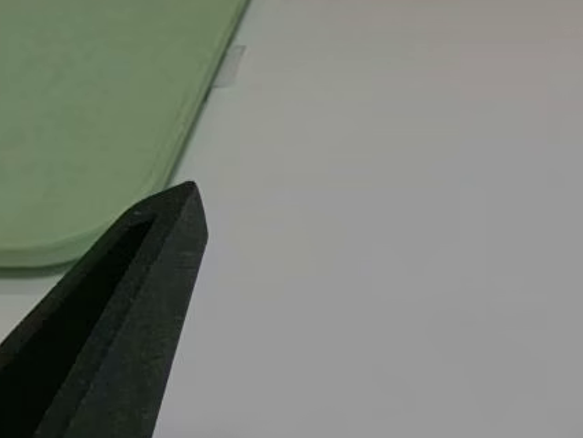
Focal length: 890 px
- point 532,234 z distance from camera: 26.1 centimeters
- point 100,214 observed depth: 29.4 centimeters
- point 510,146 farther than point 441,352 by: 6.4 centimeters
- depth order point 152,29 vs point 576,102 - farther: point 152,29
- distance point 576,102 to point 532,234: 7.4 centimeters
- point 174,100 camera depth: 33.9 centimeters
